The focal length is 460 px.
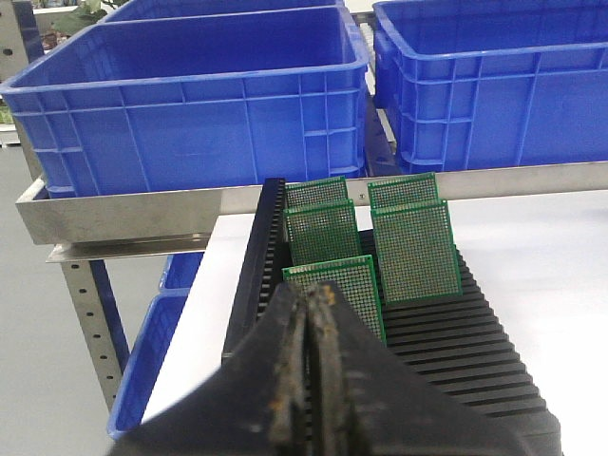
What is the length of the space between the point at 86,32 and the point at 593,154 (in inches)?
29.53

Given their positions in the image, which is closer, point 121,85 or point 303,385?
point 303,385

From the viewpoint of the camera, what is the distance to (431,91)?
0.54m

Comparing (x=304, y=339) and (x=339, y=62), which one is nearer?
(x=304, y=339)

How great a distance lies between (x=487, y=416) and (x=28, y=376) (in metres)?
1.68

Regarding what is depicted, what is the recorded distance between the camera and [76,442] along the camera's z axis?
129.8 cm

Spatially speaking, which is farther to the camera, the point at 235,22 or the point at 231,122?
the point at 235,22

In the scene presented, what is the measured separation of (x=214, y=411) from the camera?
0.06 meters

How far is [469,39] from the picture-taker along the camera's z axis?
79.7cm

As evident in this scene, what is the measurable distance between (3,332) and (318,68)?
5.916ft

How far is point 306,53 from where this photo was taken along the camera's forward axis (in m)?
0.81

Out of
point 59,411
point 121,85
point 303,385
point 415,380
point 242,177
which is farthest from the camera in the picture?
point 59,411

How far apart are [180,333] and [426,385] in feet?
1.17

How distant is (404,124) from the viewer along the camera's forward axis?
588mm

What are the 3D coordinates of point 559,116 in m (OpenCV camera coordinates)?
(0.301, -0.107, 0.556)

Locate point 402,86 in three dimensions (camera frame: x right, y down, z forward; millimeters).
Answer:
(117, -144, 562)

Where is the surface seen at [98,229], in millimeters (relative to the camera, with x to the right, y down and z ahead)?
(-272, 30, 619)

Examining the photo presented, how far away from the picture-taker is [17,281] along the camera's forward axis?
6.824 feet

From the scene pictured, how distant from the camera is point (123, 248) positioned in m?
0.65

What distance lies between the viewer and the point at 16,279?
209.7 centimetres

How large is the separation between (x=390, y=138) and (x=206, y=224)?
304 mm

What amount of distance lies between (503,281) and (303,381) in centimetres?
38.4

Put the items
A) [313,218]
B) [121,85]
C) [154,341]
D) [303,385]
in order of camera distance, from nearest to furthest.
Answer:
[303,385] < [313,218] < [121,85] < [154,341]
